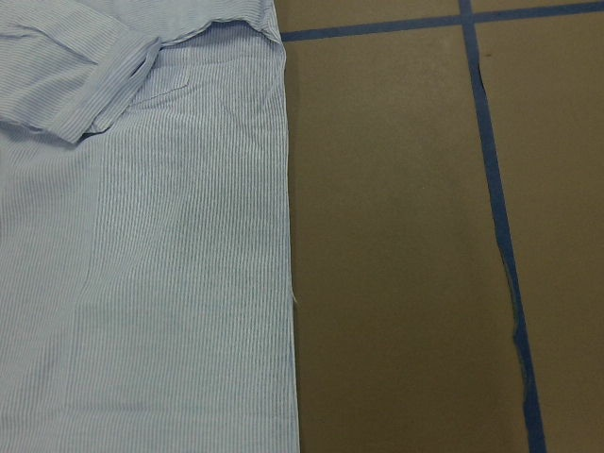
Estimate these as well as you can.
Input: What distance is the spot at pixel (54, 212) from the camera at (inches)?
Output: 13.4
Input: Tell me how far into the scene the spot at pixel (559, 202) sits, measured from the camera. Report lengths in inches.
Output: 12.0
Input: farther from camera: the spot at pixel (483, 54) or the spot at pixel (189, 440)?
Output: spot at pixel (483, 54)
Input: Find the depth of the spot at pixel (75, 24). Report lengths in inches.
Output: 15.7
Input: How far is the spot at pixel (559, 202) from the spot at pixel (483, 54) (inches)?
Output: 5.2
